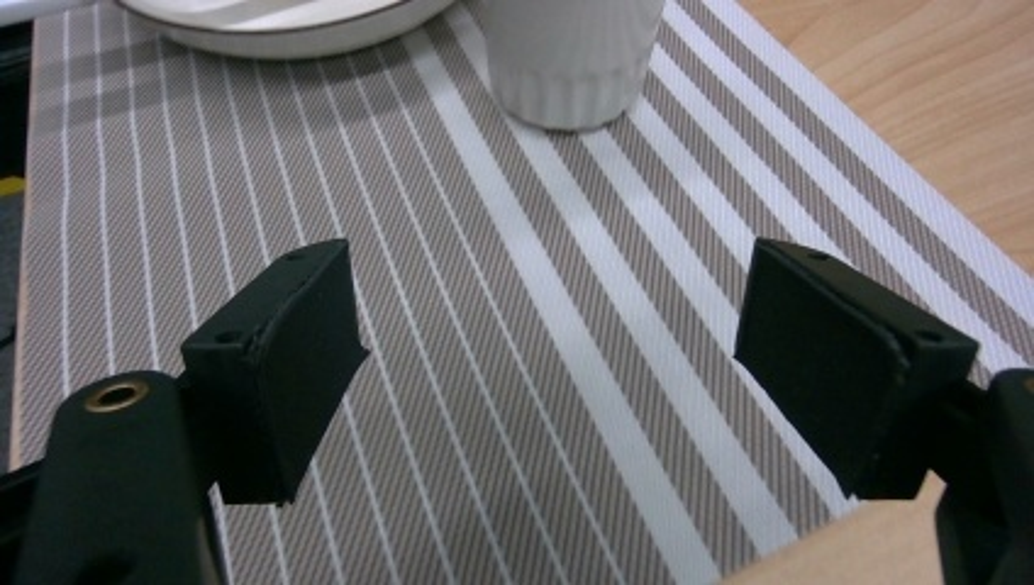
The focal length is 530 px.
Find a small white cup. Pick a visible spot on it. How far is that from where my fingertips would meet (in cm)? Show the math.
Where the fingertips would meet: pixel (540, 269), depth ≈ 10.8 cm
Small white cup: pixel (569, 45), depth ≈ 17.0 cm
Forward = object depth - fingertip depth = 17.0 - 10.8 = 6.2 cm
Right of the fingertips ≈ 1.2 cm
Down from the fingertips ≈ -7.5 cm
Distance = √(forward² + right² + down²) = √(6.2² + 1.2² + (-7.5)²) = 9.8 cm
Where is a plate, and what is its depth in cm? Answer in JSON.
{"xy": [257, 30], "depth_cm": 18.9}
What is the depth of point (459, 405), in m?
0.153
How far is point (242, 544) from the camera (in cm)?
13.5
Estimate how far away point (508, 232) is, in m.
0.182
